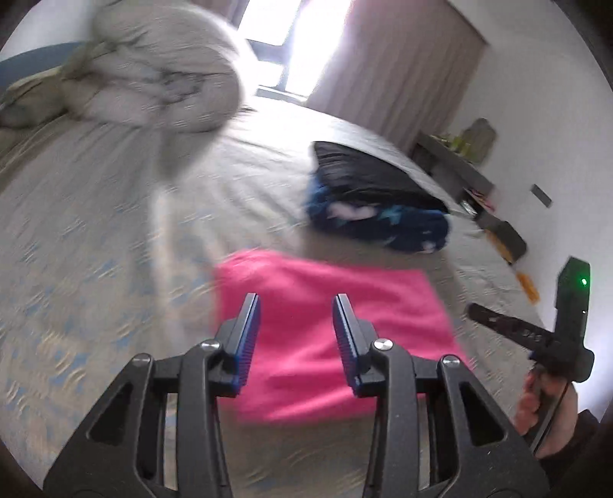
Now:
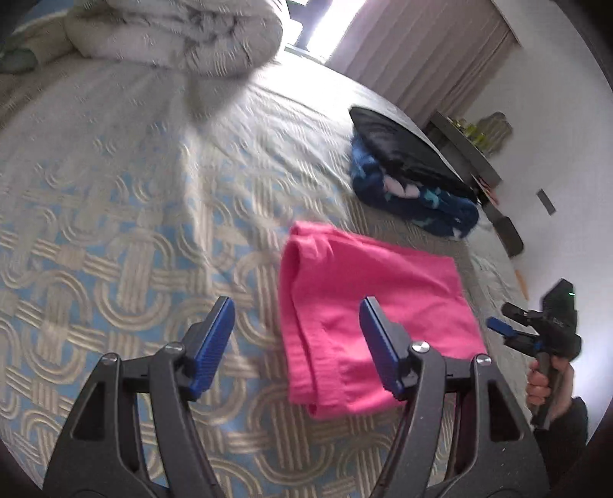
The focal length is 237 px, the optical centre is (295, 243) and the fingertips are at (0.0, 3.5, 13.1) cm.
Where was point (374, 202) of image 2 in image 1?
[331, 229]
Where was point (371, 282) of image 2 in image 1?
[322, 300]
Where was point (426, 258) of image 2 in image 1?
[388, 273]
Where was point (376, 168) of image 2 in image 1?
[325, 196]
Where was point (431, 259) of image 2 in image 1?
[394, 273]
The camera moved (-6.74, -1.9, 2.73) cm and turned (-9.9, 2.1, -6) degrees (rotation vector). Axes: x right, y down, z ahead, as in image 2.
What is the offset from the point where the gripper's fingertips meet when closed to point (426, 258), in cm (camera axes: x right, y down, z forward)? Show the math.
Same point in image 1: (388, 273)
Lens distortion: too large to triangulate
Estimated depth ≈ 27.6 cm
Right of the camera ≈ 17.2 cm
Down from the camera ≈ 1.9 cm
From the fingertips = (right, down, depth) − fingertips = (17.2, 1.9, 27.6) − (0.0, 3.5, 13.1) = (17.2, -1.6, 14.5) cm
Between the fingers? no
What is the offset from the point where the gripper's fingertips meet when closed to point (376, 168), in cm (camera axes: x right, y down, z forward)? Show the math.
Same point in image 1: (325, 196)
Lens distortion: too large to triangulate
Estimated depth ≈ 28.7 cm
Right of the camera ≈ 10.6 cm
Down from the camera ≈ -9.9 cm
From the fingertips = (right, down, depth) − fingertips = (10.6, -9.9, 28.7) − (0.0, 3.5, 13.1) = (10.6, -13.4, 15.6) cm
Between the fingers? no
